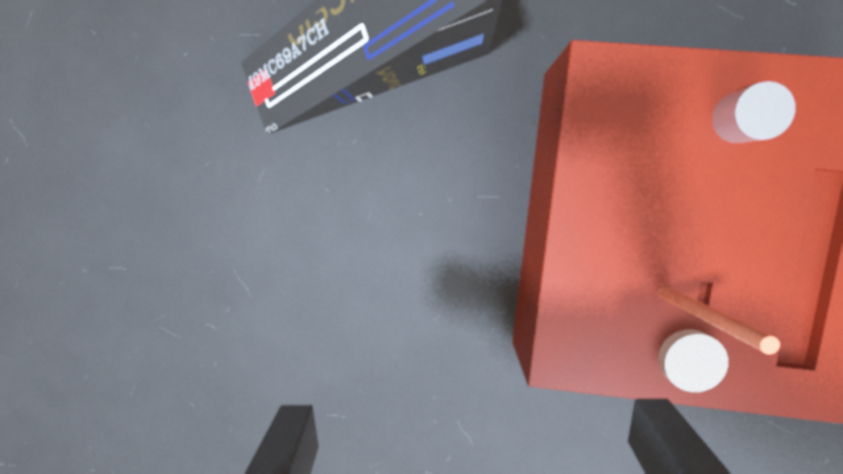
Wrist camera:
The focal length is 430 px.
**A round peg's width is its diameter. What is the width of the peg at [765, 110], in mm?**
23

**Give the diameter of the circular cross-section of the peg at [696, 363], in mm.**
28

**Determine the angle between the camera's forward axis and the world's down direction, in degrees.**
8

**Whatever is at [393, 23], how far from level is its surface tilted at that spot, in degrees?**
31

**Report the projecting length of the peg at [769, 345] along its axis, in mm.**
69

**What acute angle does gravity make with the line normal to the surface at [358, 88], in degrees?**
90

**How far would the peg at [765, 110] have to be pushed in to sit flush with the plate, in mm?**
16

